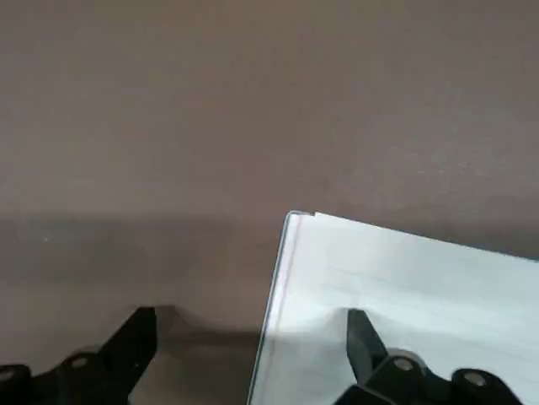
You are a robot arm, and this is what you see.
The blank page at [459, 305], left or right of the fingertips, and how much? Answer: right by 90 millimeters
